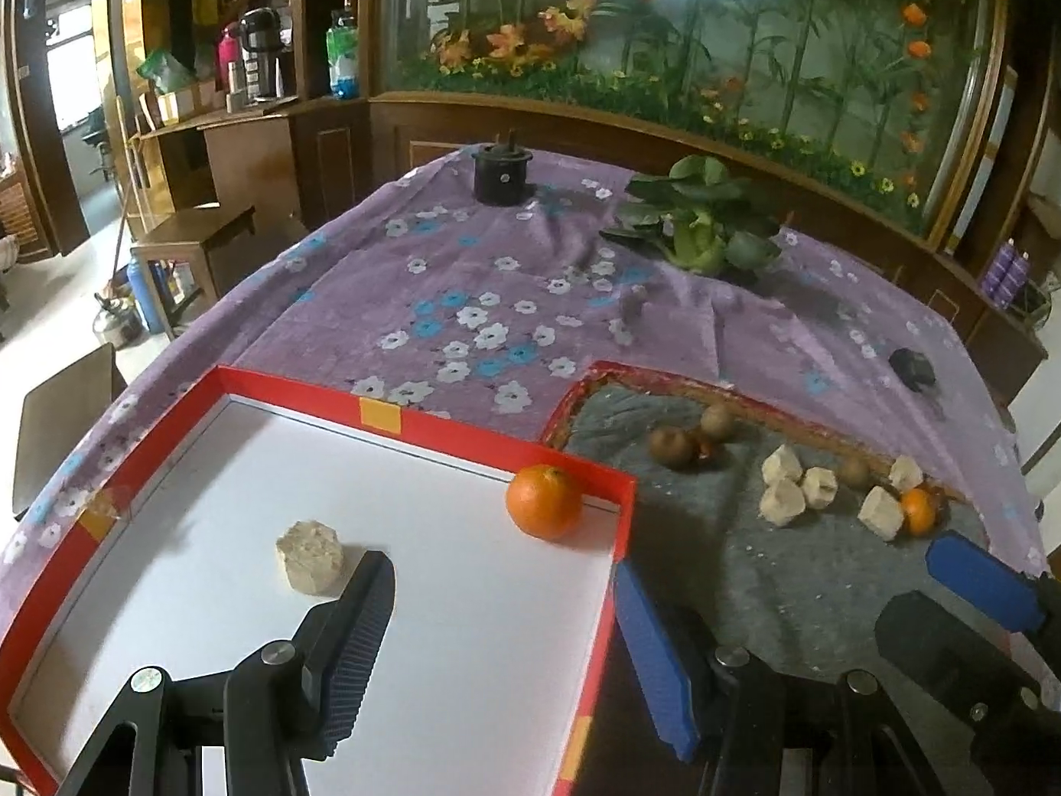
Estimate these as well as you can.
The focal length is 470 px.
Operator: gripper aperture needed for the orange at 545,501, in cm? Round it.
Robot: 4 centimeters.
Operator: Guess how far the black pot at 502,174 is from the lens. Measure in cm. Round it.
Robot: 46 centimeters.
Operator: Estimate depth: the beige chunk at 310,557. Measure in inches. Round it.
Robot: 7 inches.
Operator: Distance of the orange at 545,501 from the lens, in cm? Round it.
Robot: 20 centimeters.
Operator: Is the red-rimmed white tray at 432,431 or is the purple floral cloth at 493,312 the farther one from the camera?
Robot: The purple floral cloth.
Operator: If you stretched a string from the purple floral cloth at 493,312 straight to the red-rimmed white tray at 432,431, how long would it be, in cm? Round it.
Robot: 15 centimeters.
